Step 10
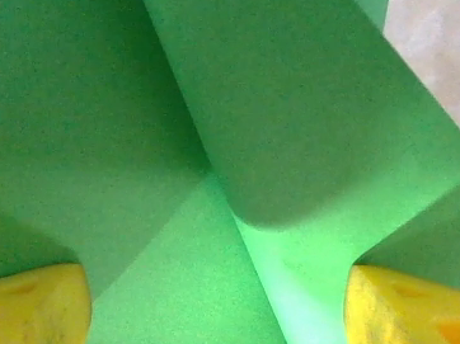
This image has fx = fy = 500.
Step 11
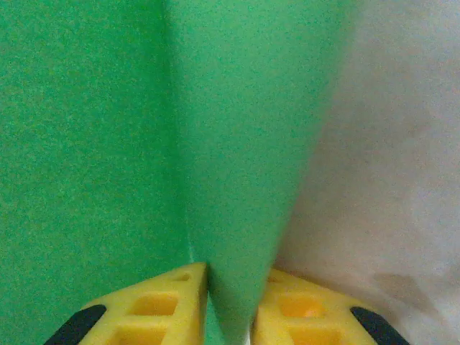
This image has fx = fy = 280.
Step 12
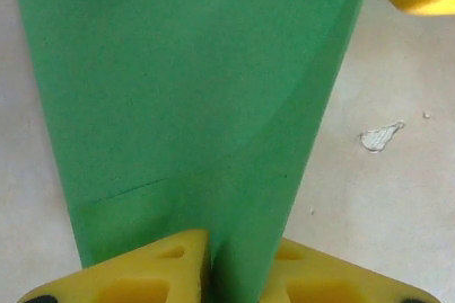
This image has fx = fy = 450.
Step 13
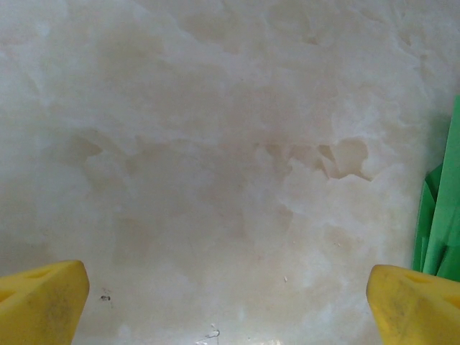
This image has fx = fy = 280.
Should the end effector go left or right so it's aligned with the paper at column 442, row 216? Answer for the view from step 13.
right
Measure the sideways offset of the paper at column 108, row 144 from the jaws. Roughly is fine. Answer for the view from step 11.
left 4 cm
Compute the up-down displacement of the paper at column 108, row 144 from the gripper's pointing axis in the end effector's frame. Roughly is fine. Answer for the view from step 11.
up 4 cm
